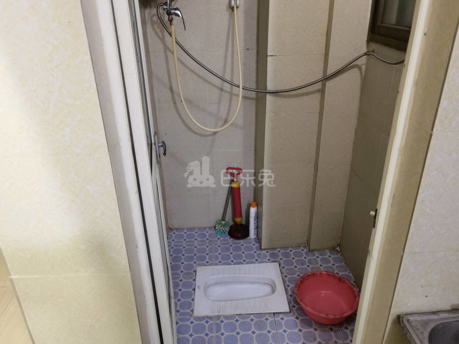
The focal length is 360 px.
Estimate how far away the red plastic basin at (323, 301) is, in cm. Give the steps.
Edges: (295, 296), (359, 296)
Real size ≈ 32.4 cm
Apparent size = 359 − 295 = 64 px
Distance from the camera = focal length × real size ÷ apparent size = 360 × 32.4 ÷ 64 = 182.2 cm
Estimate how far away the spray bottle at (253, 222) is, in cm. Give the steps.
Edges: (253, 201), (252, 238)
Real size ≈ 24.4 cm
Apparent size = √((253 − 252)² + (238 − 201)²) = 37 px
Distance from the camera = focal length × real size ÷ apparent size = 360 × 24.4 ÷ 37 = 237.4 cm
